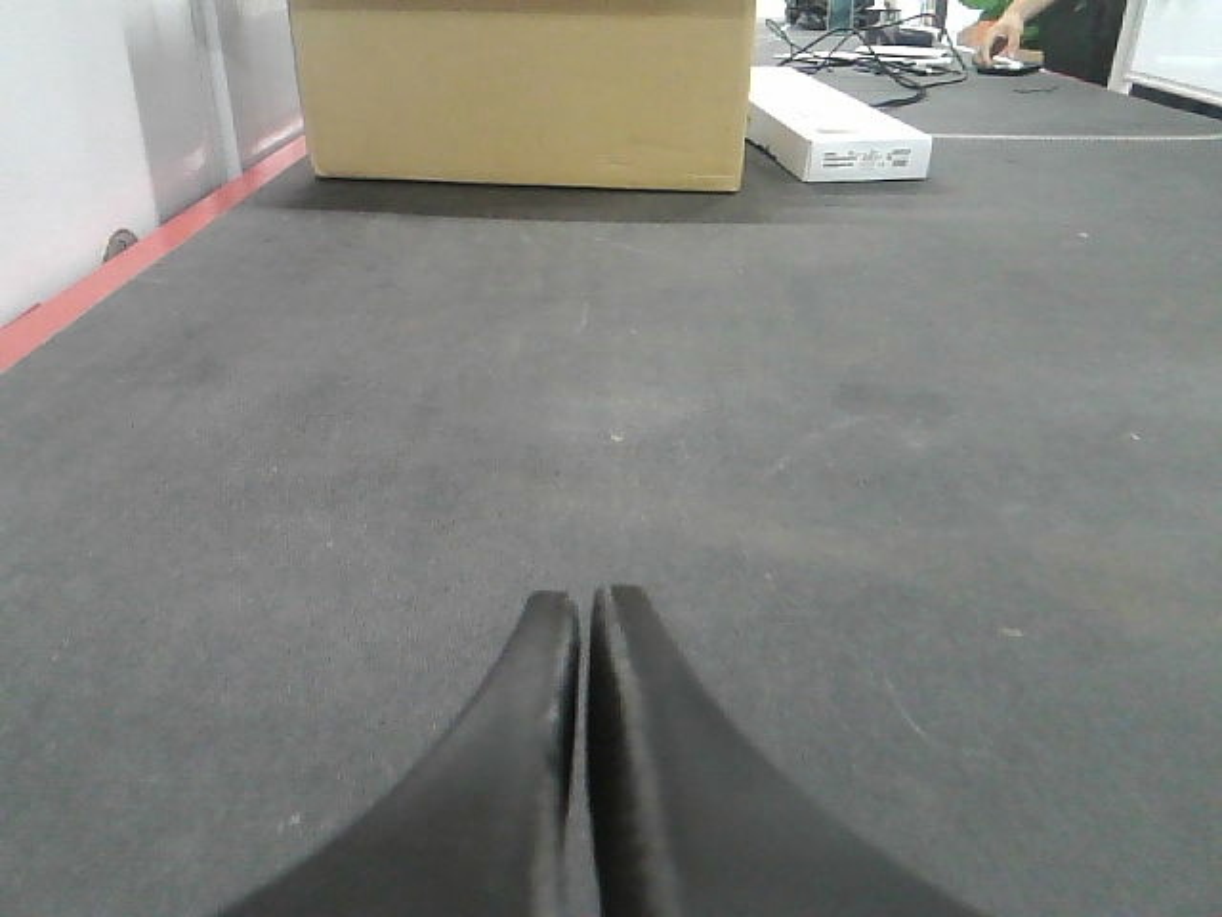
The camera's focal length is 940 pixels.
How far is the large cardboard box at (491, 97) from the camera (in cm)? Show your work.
Real size: about 45.5 cm
Edge pixels: (300, 97), (749, 97)
Apparent size = 749 - 300 = 449 px
Distance = focal length * real size / apparent size = 940 * 45.5 / 449 = 95.3 cm
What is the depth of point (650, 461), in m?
0.48
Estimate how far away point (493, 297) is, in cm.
70.7
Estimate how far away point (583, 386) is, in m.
0.57
